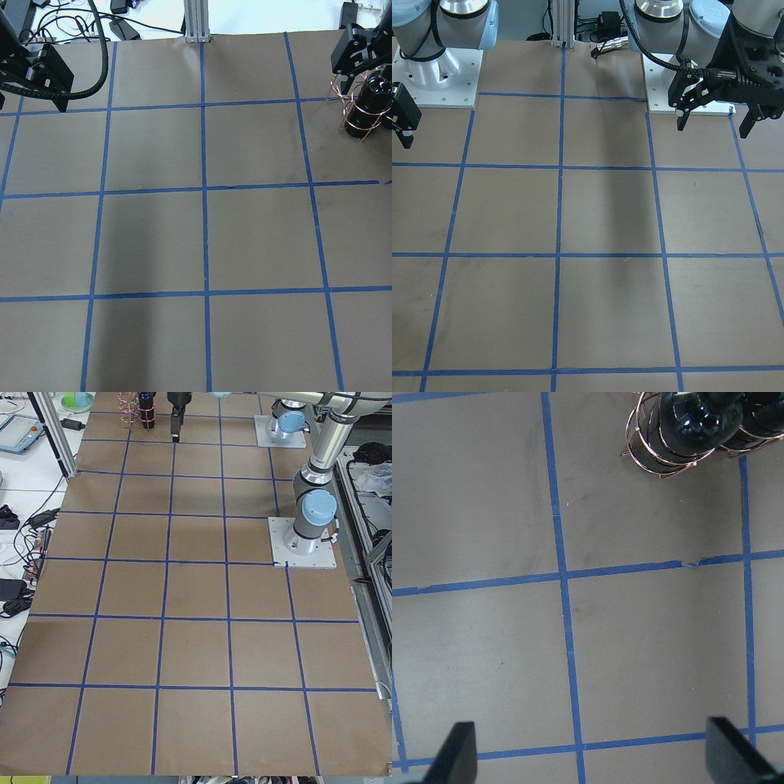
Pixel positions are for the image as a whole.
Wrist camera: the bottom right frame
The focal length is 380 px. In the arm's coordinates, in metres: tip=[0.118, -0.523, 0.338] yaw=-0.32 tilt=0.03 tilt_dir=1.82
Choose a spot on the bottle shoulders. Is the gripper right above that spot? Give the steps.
Bottle shoulders: at (697, 417)
Going straight down, the gripper lands at: (574, 614)
Error right in the image ≈ 0.099 m
Error up in the image ≈ 0.184 m
Image right, in the arm's axes = (cos(yaw), sin(yaw)) = (cos(-0.32), sin(-0.32)) = (0.949, -0.315)
Image up, in the arm's axes = (-sin(yaw), cos(yaw)) = (0.315, 0.949)
Move = error right × image right + error up × image up = 0.099 × (0.949, -0.315) + 0.184 × (0.315, 0.949) = (0.152, 0.143) m
Target = tip + move = (0.118, -0.523) + (0.152, 0.143) = (0.270, -0.380) m
Distance to move = √(0.152² + 0.143²) = 0.209 m
Lined up (within 0.02 m)? 0.209 ≥ 0.02, so no
